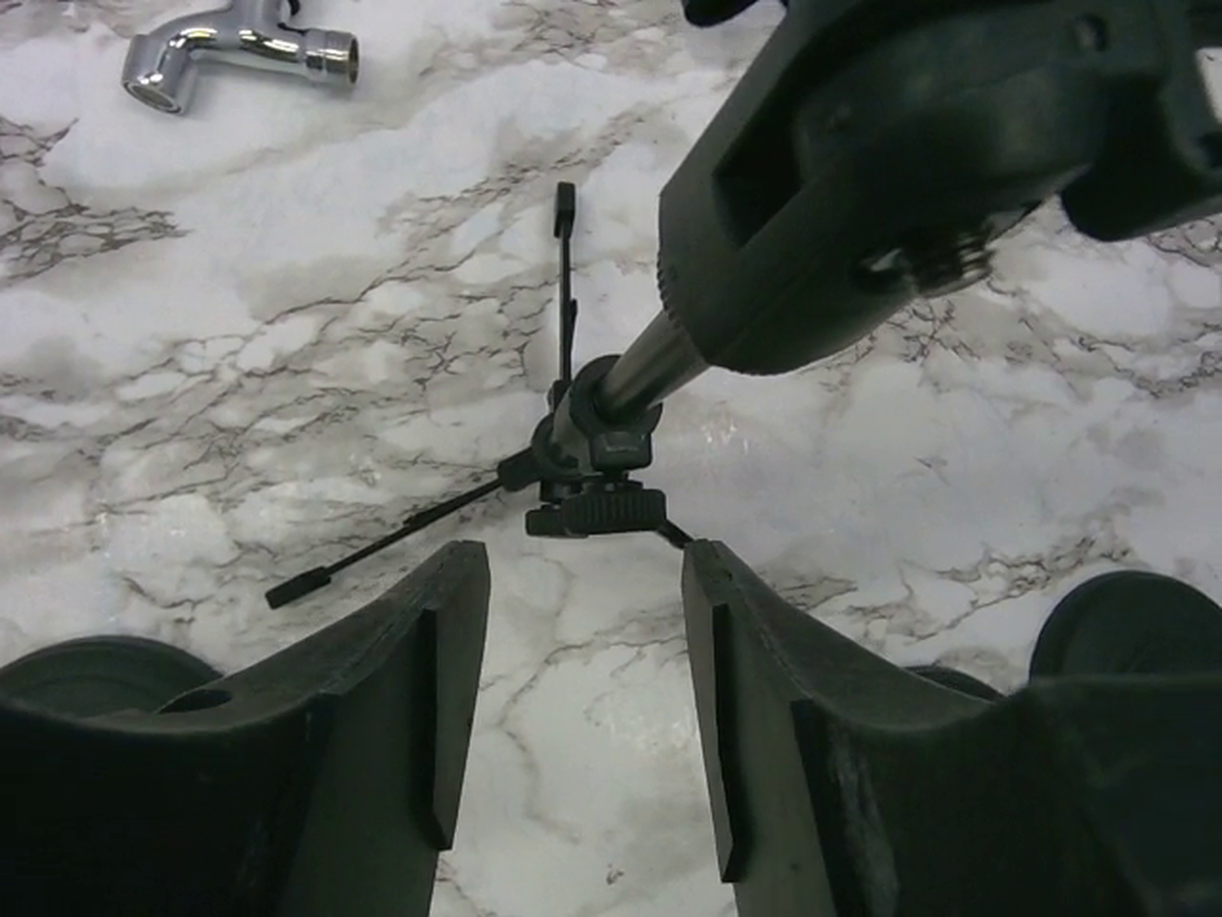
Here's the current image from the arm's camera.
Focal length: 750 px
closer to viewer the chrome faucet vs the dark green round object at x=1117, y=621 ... The chrome faucet.
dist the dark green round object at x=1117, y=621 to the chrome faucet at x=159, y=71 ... 45.1 cm.
